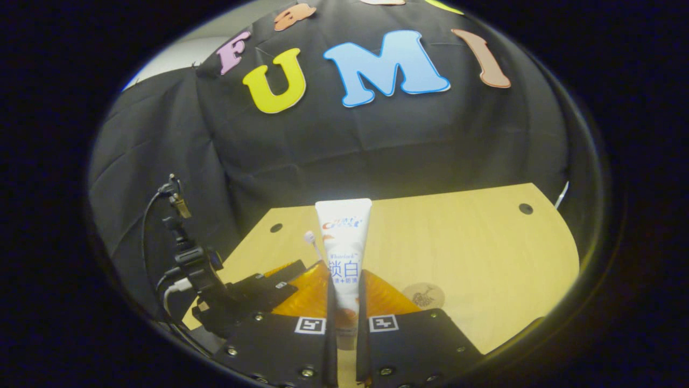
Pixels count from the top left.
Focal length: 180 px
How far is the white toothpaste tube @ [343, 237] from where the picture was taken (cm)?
12.5 cm
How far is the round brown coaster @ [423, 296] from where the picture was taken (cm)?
25.4 cm
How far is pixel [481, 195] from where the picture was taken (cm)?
43.3 cm
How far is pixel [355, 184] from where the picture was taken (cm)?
66.0 cm
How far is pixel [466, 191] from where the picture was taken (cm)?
48.1 cm
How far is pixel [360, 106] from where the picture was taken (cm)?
49.8 cm
